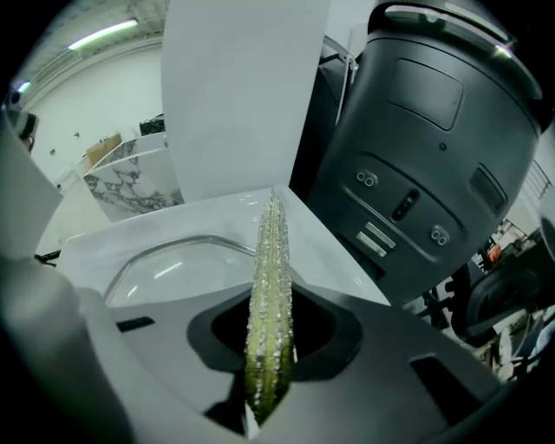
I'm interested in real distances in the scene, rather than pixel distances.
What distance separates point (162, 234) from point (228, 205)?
0.122 metres

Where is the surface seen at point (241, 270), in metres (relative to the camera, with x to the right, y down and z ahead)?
(-0.049, 0.070, 0.165)

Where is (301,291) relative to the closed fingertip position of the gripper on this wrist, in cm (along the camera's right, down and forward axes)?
(2.2, -0.5, -2.8)

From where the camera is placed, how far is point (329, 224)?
44.2 cm

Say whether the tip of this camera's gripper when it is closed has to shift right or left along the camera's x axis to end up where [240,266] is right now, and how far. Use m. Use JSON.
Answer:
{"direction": "left", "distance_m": 0.044}

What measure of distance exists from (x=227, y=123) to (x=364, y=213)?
1.261 feet

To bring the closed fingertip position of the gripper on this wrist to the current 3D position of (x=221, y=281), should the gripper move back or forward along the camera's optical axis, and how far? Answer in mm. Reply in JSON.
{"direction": "forward", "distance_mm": 45}

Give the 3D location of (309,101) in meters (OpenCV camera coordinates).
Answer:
(0.060, -0.224, 0.198)

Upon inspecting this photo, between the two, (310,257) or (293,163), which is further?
(293,163)

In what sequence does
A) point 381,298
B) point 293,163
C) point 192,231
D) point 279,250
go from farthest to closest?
point 293,163, point 192,231, point 381,298, point 279,250

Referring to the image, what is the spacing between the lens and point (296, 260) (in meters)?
0.179

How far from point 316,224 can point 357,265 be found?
0.292 feet

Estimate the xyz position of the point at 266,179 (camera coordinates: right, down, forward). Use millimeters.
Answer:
(-25, -88, 285)

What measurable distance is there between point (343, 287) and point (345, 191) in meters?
0.291

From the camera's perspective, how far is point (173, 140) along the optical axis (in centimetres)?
14.6

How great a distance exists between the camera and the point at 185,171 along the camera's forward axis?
0.614 feet

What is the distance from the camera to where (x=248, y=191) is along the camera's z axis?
0.282 metres

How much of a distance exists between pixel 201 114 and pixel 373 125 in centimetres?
35.5

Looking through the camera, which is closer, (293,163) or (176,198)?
(293,163)

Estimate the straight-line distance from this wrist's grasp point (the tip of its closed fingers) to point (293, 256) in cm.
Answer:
8.3

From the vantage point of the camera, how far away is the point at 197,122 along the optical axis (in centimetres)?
14.8

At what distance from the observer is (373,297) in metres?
0.135

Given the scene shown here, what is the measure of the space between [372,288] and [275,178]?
275 millimetres

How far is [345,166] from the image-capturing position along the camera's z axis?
33.0 cm

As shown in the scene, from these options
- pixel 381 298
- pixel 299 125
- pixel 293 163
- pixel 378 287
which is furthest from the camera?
pixel 378 287

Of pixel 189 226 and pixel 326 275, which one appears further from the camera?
pixel 189 226

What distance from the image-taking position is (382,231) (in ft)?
0.989
